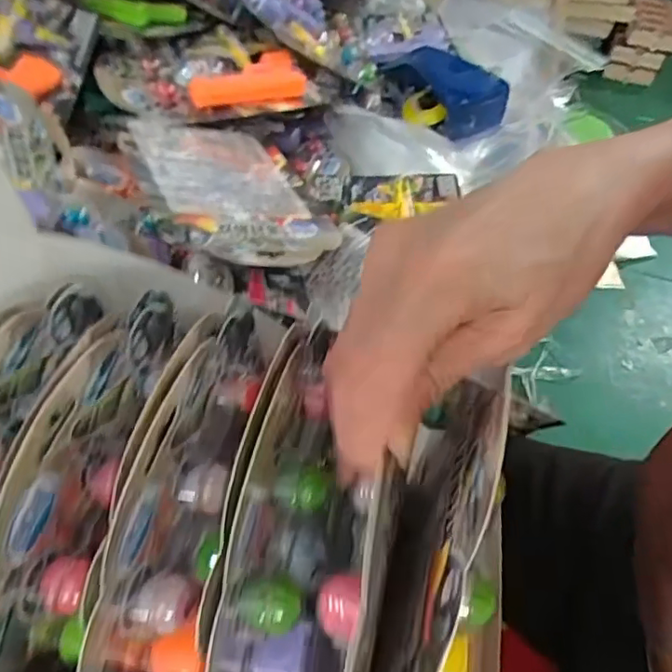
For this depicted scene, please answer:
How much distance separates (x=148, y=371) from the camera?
0.238m

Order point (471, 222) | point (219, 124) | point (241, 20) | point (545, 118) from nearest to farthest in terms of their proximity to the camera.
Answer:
1. point (471, 222)
2. point (219, 124)
3. point (241, 20)
4. point (545, 118)

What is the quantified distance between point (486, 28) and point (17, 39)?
1.966 ft

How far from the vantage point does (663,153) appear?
0.213 meters

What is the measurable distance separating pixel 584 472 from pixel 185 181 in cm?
41.2

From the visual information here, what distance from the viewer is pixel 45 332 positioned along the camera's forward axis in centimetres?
23.3

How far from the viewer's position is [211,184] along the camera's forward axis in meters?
0.432

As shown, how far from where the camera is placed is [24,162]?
40.8 cm

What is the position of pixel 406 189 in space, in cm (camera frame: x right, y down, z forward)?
(6.7, -14.0, 54.1)

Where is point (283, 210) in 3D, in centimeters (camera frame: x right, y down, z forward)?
(-4.1, -9.8, 44.2)

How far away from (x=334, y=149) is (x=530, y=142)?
0.796ft

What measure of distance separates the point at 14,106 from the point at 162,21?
0.183 metres

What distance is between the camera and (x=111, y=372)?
0.212 metres

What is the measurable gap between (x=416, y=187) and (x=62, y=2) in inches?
13.87

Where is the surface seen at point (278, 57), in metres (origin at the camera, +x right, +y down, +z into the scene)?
(-0.055, -0.268, 0.544)

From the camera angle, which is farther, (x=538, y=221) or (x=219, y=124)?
(x=219, y=124)

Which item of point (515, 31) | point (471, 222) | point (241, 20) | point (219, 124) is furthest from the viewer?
point (515, 31)

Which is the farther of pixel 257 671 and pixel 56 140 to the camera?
pixel 56 140

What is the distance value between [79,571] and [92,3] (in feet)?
1.701

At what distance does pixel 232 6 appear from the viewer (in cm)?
59.9

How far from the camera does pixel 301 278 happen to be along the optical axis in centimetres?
45.6

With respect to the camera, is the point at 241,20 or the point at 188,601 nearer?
the point at 188,601

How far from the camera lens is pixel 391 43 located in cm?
74.8
